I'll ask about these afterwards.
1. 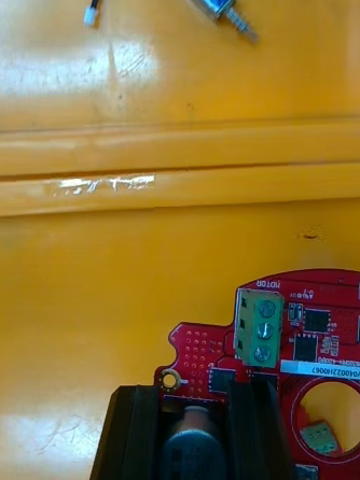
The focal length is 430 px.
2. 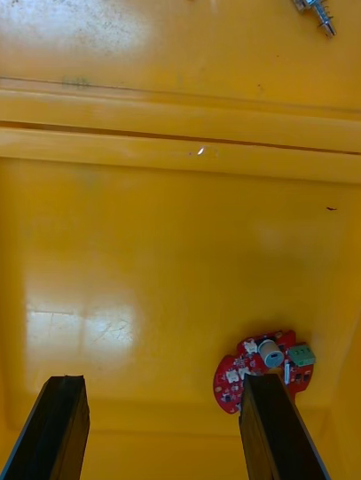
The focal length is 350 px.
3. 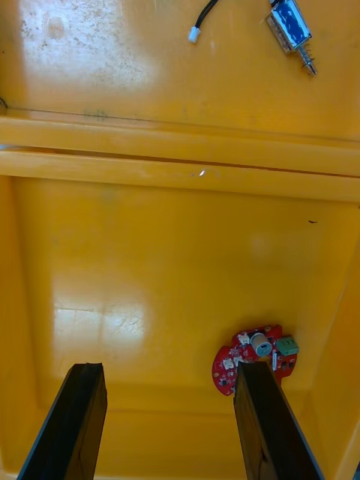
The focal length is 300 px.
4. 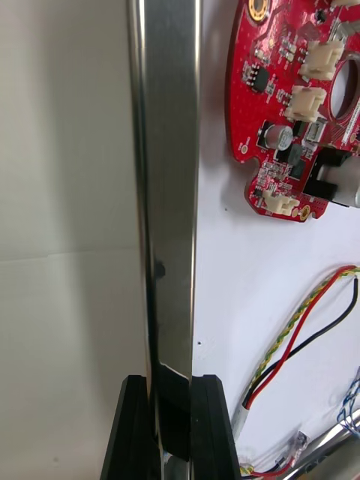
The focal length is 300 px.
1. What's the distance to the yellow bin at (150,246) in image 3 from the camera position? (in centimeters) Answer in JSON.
{"estimate_cm": 26.1}
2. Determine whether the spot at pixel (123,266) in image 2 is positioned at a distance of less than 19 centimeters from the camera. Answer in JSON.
{"estimate": false}
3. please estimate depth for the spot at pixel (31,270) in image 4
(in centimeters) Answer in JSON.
{"estimate_cm": 12.5}
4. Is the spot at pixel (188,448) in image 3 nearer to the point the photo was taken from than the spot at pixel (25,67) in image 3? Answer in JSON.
{"estimate": false}
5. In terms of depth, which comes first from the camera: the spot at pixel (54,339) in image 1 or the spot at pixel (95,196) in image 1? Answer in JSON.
{"estimate": "spot at pixel (95,196) in image 1"}
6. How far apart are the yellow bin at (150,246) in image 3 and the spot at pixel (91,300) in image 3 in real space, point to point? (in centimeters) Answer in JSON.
{"estimate_cm": 8.0}
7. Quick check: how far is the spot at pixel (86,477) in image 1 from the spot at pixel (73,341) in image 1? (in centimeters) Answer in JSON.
{"estimate_cm": 9.5}
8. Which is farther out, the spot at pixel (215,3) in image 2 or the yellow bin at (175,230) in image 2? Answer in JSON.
{"estimate": "yellow bin at (175,230) in image 2"}
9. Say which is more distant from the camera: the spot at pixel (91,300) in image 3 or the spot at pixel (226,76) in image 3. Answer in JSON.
{"estimate": "spot at pixel (91,300) in image 3"}
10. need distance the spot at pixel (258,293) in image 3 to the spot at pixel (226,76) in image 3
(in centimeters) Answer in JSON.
{"estimate_cm": 18.9}
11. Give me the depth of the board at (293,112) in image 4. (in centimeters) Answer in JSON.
{"estimate_cm": 11.9}
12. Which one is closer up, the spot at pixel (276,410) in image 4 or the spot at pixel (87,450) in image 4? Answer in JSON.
{"estimate": "spot at pixel (87,450) in image 4"}
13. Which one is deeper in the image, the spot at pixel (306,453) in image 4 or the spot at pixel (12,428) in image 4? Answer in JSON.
{"estimate": "spot at pixel (306,453) in image 4"}
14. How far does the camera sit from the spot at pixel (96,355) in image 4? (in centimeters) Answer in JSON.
{"estimate_cm": 15.4}
